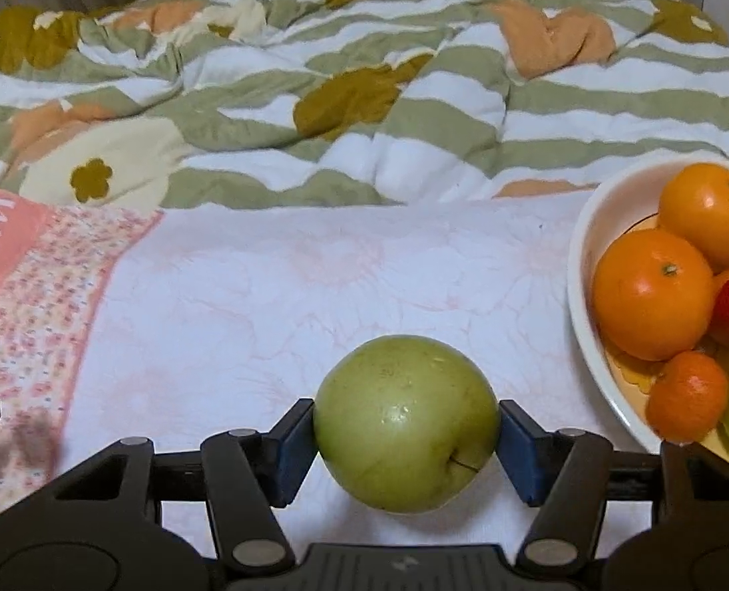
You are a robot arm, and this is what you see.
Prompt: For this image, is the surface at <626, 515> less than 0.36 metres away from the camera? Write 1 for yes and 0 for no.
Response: 1

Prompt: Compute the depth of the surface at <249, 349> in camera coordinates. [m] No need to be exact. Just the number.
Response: 0.24

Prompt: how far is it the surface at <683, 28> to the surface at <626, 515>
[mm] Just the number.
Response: 937

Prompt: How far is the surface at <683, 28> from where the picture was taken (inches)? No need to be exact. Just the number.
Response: 27

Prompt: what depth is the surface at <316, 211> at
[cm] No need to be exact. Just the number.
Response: 33

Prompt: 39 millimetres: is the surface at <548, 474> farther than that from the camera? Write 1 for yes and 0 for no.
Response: 1

